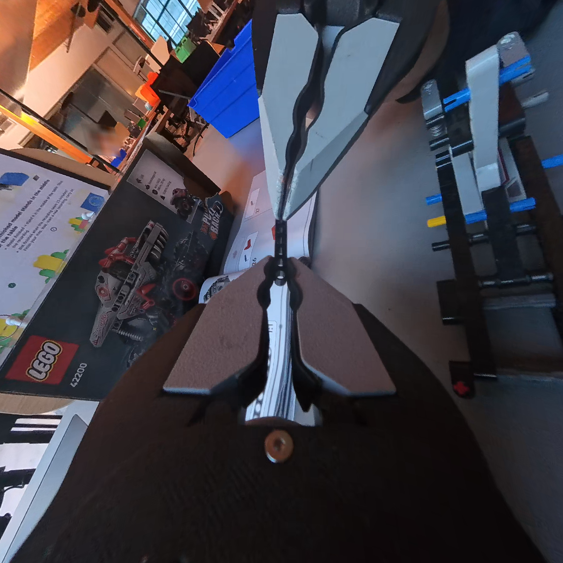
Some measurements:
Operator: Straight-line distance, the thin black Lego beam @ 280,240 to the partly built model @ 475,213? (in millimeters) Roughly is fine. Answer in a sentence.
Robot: Going straight from the thin black Lego beam @ 280,240 to the partly built model @ 475,213 covers 99 mm.
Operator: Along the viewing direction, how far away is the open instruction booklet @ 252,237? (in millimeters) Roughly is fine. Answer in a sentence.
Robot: The open instruction booklet @ 252,237 is at a depth of 293 mm.
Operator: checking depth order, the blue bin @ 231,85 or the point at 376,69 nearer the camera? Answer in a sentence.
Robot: In the comparison between the blue bin @ 231,85 and the point at 376,69, the closer to the camera is the point at 376,69.
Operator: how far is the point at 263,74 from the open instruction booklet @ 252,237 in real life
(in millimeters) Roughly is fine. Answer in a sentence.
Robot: The Euclidean distance from the open instruction booklet @ 252,237 to the point at 263,74 measures 178 mm.
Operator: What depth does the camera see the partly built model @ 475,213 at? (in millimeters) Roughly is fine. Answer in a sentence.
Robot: The image puts the partly built model @ 475,213 at a depth of 115 mm.
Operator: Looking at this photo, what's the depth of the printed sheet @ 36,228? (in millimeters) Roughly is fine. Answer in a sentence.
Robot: As far as I can tell, the printed sheet @ 36,228 is 316 mm from the camera.
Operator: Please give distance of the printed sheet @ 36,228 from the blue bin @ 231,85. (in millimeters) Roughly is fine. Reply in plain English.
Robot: Straight-line distance, the printed sheet @ 36,228 to the blue bin @ 231,85: 402 mm.
